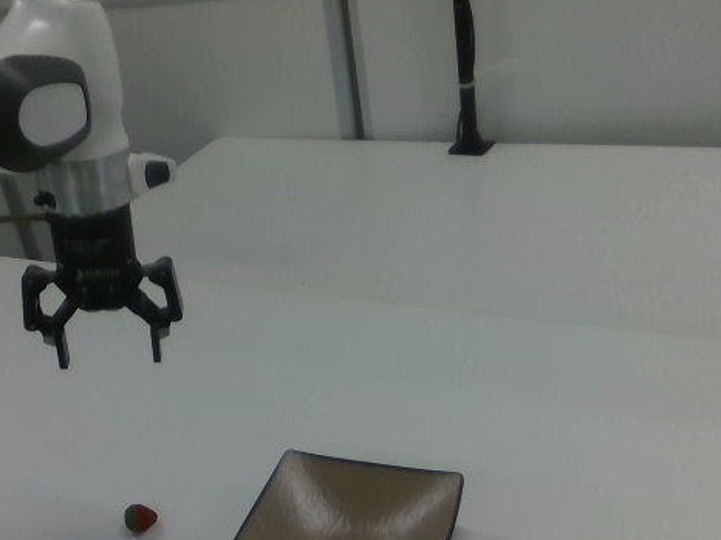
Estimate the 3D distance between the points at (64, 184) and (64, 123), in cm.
8.0
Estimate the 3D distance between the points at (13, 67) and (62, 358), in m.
0.309
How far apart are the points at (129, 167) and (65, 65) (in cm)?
11.6
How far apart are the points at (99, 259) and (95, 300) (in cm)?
5.9
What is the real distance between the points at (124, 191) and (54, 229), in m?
0.074
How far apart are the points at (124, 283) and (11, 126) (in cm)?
21.8
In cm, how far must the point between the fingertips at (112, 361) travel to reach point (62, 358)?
4.9
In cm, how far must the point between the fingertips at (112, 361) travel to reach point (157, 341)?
5.5
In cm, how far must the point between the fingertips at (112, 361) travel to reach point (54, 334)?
6.4
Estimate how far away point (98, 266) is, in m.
0.859
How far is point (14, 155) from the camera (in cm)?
72.8
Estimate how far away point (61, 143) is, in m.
0.752
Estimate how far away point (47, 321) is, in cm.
91.6
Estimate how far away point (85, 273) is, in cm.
88.8
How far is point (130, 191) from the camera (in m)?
0.857
